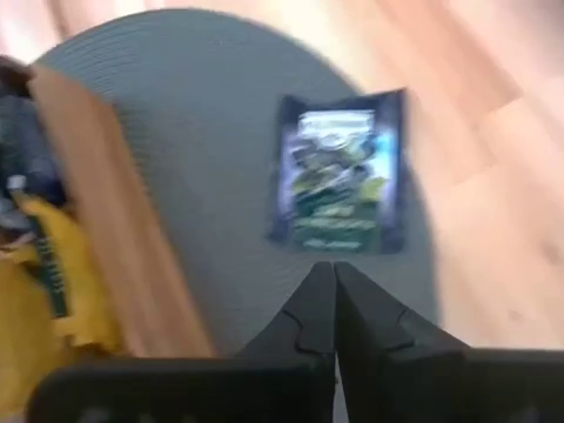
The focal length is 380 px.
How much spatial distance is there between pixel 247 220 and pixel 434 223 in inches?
3.64

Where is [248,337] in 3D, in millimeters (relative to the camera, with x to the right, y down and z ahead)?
(-17, 64, 192)

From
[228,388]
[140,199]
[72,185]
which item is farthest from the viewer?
[140,199]

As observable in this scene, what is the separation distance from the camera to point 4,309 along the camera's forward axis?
16.6 centimetres

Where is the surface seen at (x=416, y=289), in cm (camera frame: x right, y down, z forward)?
(6.0, 3.5, 16.5)

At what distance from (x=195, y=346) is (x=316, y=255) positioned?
74 millimetres

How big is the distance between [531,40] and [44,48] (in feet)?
1.004

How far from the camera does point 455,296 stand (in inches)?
6.35

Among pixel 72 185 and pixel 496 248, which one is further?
pixel 72 185

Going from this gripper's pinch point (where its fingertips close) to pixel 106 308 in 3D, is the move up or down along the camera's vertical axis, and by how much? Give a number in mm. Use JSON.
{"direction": "down", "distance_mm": 21}

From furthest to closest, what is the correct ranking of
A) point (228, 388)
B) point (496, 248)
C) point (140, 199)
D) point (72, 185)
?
1. point (140, 199)
2. point (72, 185)
3. point (496, 248)
4. point (228, 388)

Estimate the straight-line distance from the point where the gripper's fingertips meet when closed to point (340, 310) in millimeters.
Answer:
25

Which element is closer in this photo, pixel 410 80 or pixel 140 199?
pixel 410 80

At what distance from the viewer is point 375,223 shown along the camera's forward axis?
0.172 metres

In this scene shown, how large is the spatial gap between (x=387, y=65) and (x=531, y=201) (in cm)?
9.2

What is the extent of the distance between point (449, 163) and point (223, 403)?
6.36 inches

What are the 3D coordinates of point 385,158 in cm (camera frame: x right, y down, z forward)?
(4.7, -2.4, 17.1)

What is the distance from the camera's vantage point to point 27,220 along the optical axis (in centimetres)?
15.6

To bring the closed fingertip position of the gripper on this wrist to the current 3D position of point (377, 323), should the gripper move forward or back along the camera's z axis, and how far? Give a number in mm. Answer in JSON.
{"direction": "back", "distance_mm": 40}

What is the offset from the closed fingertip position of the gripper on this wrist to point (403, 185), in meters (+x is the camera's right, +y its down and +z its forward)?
(0.040, -0.031, 0.062)

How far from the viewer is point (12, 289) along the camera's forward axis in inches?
6.93

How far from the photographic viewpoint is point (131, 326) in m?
0.160

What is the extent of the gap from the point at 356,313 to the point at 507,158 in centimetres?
12.7

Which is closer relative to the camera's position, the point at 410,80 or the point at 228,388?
the point at 228,388

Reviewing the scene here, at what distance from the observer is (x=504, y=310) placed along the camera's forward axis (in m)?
0.154

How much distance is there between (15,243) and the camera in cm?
18.9

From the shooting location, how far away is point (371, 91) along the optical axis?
0.187 metres
